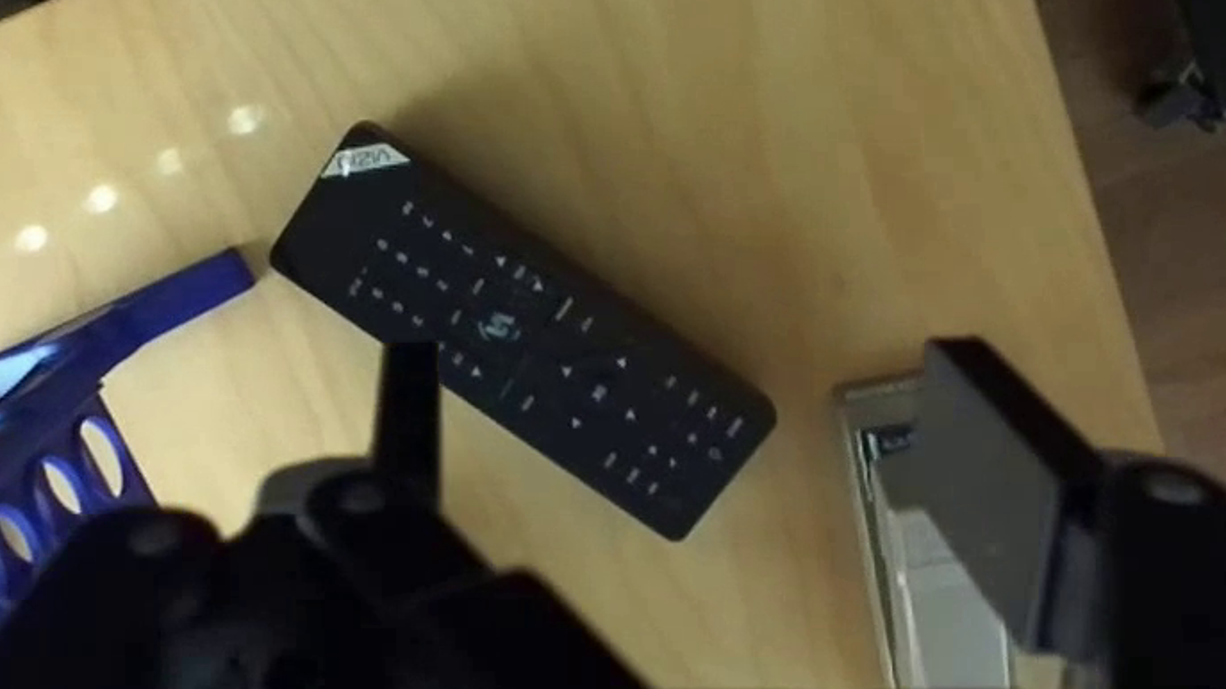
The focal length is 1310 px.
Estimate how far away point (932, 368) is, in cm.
16.0
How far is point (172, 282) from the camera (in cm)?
42.9
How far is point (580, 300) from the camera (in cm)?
39.7
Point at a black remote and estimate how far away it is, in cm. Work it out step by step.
Position in the image: (411, 257)
Edge pixels: (312, 187), (730, 476)
Span in the image = sqrt((730 - 312)**2 + (476 - 187)**2) = 508 px
Physical span ~ 15.6 cm
Distance = focal length * physical span / span in the image = 1310 * 15.6 / 508 = 40.2 cm
